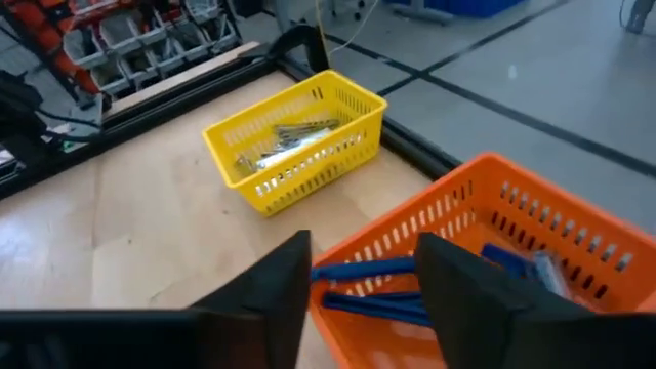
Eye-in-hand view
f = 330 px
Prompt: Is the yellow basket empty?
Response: No, there are metal items in it.

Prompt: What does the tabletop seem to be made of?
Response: Light-coloured wood

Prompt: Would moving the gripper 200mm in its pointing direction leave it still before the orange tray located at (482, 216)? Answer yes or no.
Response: no

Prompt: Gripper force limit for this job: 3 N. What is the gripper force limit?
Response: 3 N

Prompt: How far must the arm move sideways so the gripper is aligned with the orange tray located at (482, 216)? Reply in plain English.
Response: I'd say 97mm right.

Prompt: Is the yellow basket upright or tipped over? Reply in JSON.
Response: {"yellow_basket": "upright"}

